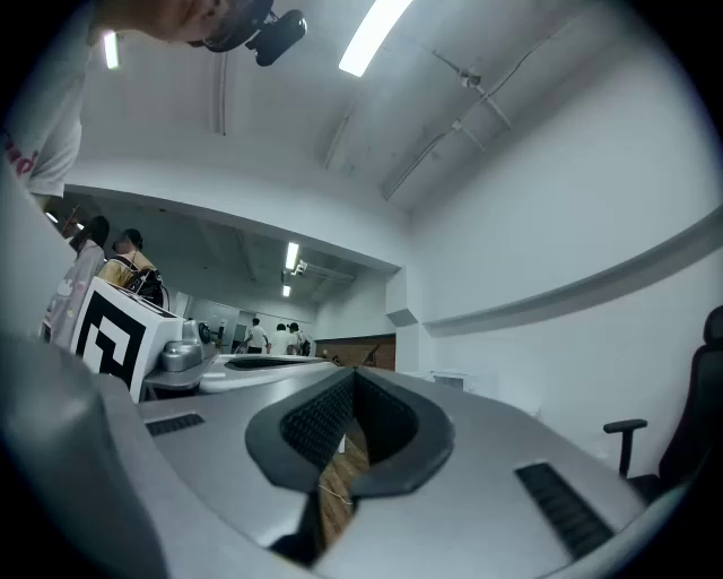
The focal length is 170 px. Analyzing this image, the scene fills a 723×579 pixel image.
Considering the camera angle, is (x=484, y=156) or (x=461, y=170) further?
(x=461, y=170)

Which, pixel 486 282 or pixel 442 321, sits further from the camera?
pixel 442 321

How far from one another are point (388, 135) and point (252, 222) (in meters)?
1.786

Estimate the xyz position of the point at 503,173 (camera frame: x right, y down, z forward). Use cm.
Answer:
(130.6, -102.9, 112.4)

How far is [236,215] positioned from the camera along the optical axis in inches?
51.32

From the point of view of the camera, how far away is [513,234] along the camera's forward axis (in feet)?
3.360

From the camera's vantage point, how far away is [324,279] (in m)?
5.074

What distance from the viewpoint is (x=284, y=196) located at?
159.1 cm

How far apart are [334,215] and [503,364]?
6.951ft

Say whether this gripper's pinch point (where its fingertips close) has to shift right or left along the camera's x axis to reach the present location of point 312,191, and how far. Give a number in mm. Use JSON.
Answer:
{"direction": "left", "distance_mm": 555}

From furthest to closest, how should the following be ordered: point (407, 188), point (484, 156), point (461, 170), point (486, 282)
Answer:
point (407, 188) → point (461, 170) → point (484, 156) → point (486, 282)

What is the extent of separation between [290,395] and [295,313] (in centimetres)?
697.6

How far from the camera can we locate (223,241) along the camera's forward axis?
3865mm

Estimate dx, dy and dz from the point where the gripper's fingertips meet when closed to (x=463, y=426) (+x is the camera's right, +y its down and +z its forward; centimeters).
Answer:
(4.5, -0.1, -6.0)

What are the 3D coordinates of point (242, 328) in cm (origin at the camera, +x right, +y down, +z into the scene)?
(-463.6, 167.9, 576.5)

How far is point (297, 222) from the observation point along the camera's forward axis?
5.174 ft

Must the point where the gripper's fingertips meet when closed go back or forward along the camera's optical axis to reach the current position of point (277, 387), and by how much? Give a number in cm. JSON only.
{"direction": "back", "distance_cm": 3.2}

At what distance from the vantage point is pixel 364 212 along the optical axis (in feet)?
6.689

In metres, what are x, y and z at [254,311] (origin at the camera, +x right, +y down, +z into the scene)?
(-4.077, 0.999, 5.879)

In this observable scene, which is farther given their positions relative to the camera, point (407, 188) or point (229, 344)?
point (229, 344)

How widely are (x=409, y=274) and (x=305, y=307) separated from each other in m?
5.635

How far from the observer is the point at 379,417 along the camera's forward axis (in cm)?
8.0

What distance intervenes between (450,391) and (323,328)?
5.728m

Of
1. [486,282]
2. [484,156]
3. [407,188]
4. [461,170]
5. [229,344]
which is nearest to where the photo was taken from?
[486,282]

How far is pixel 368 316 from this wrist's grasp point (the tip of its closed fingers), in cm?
297.0

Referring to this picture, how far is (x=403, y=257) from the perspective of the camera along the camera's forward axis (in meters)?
2.097

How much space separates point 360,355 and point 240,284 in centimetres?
565.7
